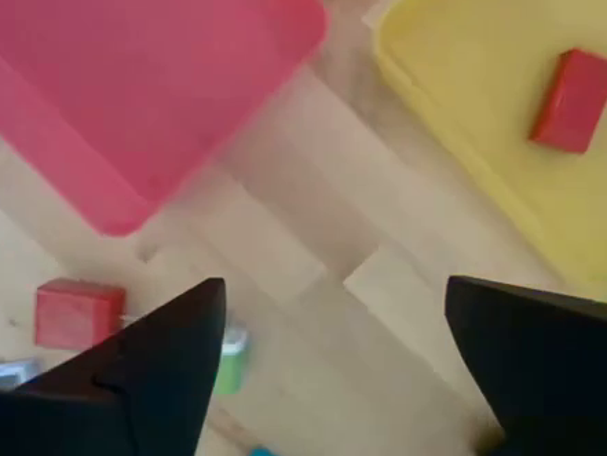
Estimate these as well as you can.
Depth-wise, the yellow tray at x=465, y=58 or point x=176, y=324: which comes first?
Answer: Point x=176, y=324.
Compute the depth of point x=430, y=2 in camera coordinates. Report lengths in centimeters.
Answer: 30 centimeters.
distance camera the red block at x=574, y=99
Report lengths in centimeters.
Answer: 29 centimeters.
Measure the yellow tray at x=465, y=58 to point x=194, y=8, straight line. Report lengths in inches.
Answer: 7 inches.
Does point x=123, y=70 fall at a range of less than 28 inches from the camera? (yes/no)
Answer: Yes.
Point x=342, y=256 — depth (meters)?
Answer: 0.33 meters.
